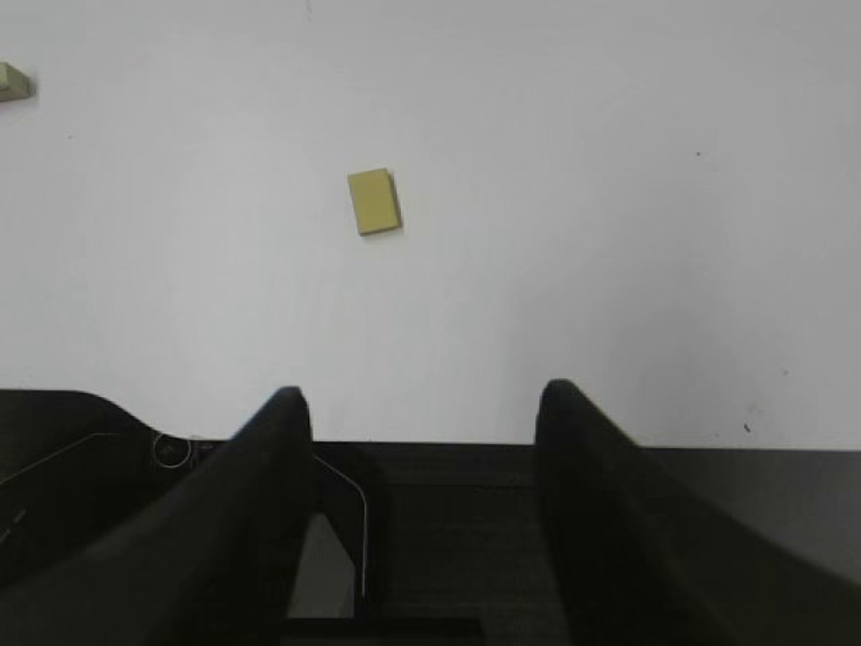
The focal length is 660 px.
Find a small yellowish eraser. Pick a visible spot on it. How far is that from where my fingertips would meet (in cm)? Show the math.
Where the fingertips would meet: pixel (427, 436), depth ~ 12.1 cm
Small yellowish eraser: pixel (371, 189), depth ~ 33.7 cm
Forward = object depth - fingertip depth = 33.7 - 12.1 = 21.6 cm
Right of the fingertips ~ -3.0 cm
Down from the fingertips ~ -8.1 cm
Total distance = sqrt(forward**2 + right**2 + down**2) = sqrt(21.6**2 + (-3.0)**2 + (-8.1)**2) = 23.3 cm
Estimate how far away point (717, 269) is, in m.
0.350
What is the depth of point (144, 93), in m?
0.347
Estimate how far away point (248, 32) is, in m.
0.350
